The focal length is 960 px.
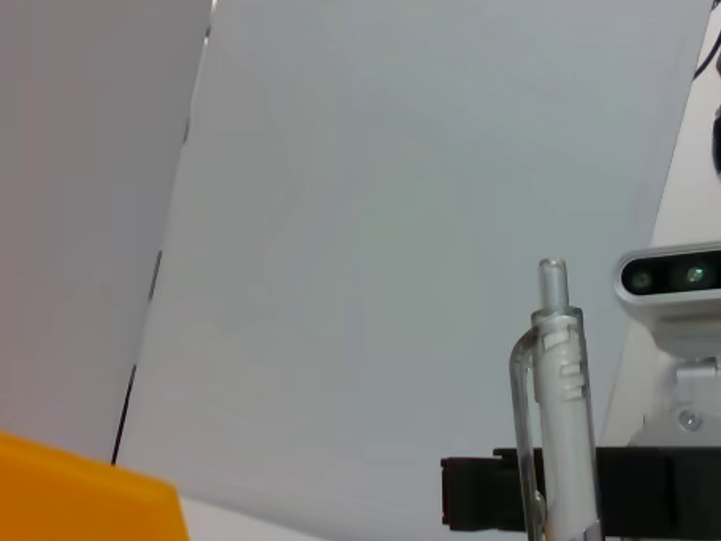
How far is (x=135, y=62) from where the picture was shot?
2.358ft

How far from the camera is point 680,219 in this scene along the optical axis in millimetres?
2309

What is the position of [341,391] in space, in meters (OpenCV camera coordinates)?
(-0.016, 0.104, 0.832)

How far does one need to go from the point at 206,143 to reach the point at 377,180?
15.3 centimetres

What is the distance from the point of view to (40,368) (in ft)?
2.340

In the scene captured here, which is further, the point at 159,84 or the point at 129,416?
the point at 129,416

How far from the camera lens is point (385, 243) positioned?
0.816 metres

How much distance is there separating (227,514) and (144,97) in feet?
1.174

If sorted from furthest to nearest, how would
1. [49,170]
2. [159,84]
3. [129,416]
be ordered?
[129,416] > [159,84] > [49,170]

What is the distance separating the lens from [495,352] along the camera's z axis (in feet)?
2.645

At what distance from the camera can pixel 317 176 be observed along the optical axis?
82.0 cm

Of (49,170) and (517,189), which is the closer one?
(49,170)

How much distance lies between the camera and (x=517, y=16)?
782mm

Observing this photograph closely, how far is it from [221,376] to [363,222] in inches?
7.36

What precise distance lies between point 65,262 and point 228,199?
0.174m

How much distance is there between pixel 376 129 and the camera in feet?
2.652

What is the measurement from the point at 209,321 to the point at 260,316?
46mm

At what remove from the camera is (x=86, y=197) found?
2.323 ft

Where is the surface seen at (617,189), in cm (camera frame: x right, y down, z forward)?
(20.7, -6.6, 78.3)

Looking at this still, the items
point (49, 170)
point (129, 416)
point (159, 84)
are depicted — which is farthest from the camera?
point (129, 416)

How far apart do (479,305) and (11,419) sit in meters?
0.374

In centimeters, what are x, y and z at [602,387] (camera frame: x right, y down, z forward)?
(19.8, 9.6, 79.5)
